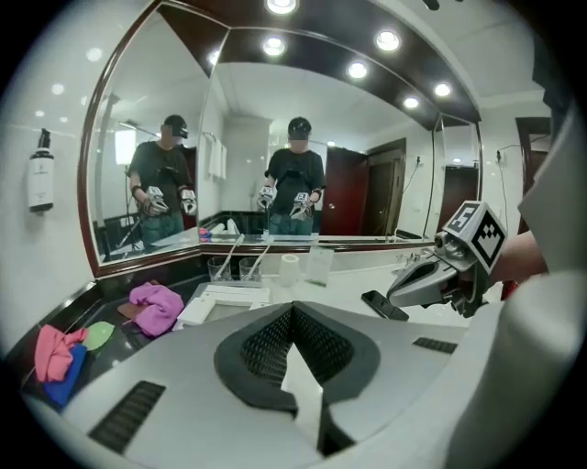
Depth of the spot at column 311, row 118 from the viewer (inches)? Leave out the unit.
56.2
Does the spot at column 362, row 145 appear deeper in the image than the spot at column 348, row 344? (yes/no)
Yes
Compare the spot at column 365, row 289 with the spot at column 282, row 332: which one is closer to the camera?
spot at column 282, row 332
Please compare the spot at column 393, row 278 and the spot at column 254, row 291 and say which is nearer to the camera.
spot at column 254, row 291
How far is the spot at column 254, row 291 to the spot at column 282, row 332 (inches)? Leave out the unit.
12.6
